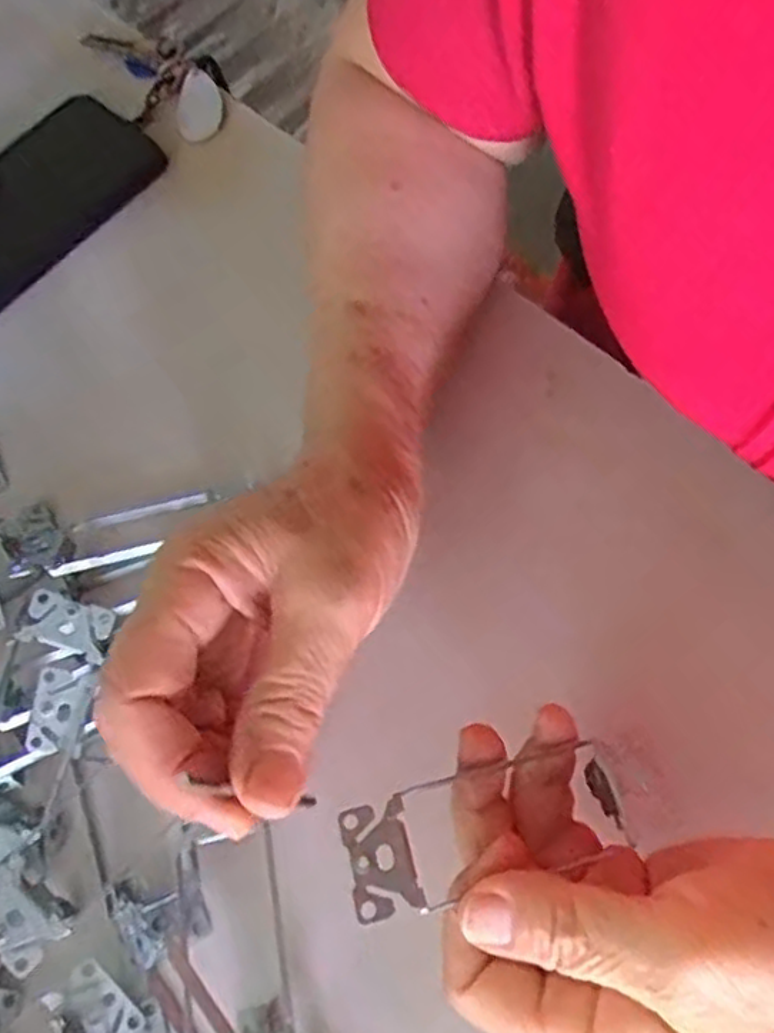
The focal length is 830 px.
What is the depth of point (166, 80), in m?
0.49
